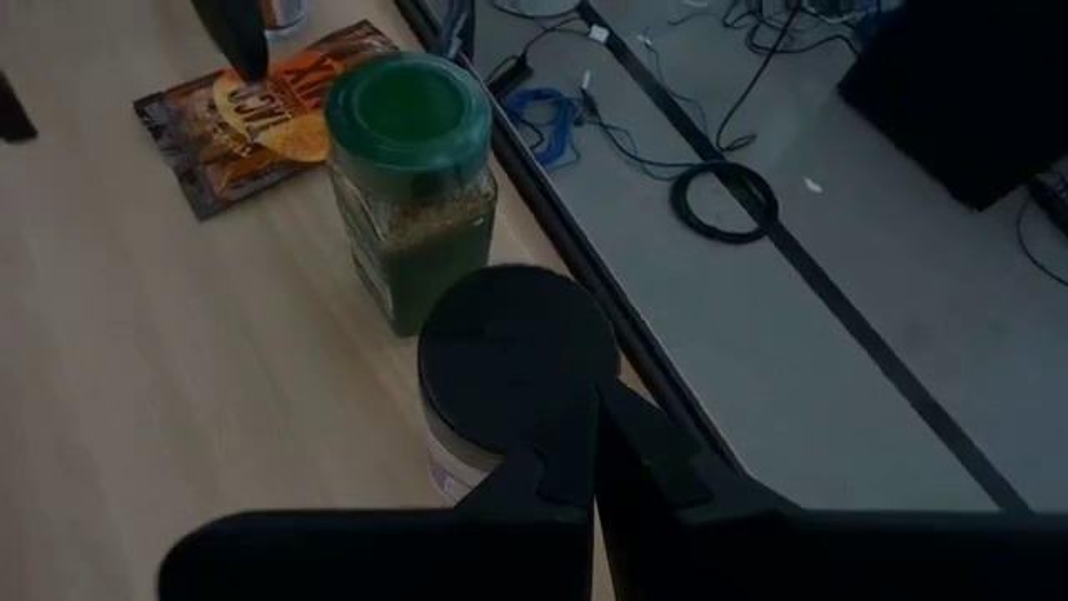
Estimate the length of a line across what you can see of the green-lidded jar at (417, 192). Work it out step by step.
Actual size ~ 5.0 cm
Opposite edges: (337, 200), (496, 186)
Size in pixels = sqrt((496 - 337)**2 + (200 - 186)**2) = 160 px
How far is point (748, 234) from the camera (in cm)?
148.2
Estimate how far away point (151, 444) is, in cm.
19.7
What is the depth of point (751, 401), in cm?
127.7
